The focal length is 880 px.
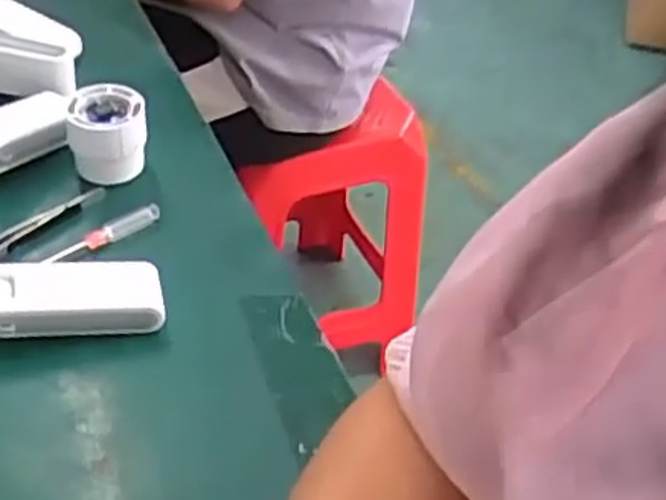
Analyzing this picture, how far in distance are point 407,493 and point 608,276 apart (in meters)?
0.18

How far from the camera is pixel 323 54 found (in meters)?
1.04

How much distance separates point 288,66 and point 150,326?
60.7cm

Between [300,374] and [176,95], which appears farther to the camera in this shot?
[176,95]

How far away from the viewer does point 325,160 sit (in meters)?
1.16

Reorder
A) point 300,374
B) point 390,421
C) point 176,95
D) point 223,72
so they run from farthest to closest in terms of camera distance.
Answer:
point 223,72 → point 176,95 → point 300,374 → point 390,421

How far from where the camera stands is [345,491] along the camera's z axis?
15.03 inches

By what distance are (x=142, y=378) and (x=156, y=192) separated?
0.17 meters

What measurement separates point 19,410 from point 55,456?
3.9cm

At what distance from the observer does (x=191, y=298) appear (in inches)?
21.13

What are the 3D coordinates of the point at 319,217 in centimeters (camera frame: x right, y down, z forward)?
(-2.9, -5.9, 167.3)

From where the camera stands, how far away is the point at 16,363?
19.06 inches

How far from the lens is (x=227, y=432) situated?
0.46 m

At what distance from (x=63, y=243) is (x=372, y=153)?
67.3 cm

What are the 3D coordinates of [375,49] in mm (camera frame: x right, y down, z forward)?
(46, -231, 1077)

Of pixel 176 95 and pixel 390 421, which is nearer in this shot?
pixel 390 421

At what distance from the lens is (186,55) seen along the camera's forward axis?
1.07m

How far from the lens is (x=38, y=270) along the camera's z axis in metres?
0.49

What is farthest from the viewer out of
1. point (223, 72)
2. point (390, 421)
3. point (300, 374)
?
point (223, 72)

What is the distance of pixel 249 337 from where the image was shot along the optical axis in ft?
1.70

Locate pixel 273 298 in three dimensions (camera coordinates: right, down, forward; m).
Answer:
(-0.037, 0.030, 0.543)
